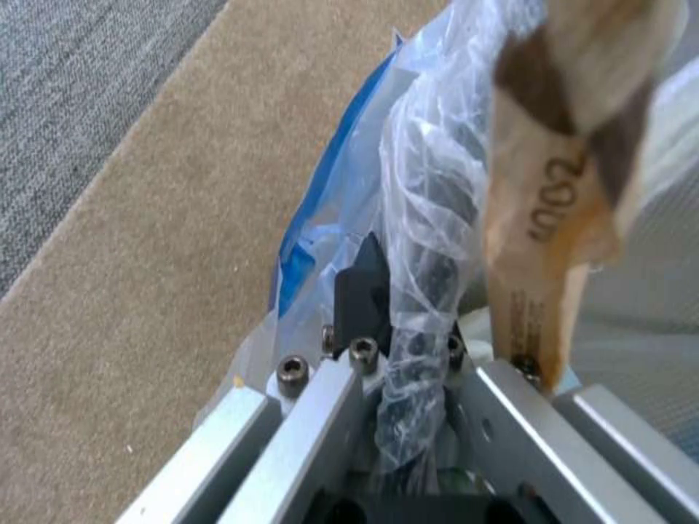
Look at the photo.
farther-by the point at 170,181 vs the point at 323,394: 12.0 inches
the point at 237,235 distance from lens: 15.4 inches
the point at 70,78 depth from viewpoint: 15.3 inches
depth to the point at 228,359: 13.9 inches
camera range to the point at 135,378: 12.9 inches
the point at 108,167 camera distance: 14.7 inches
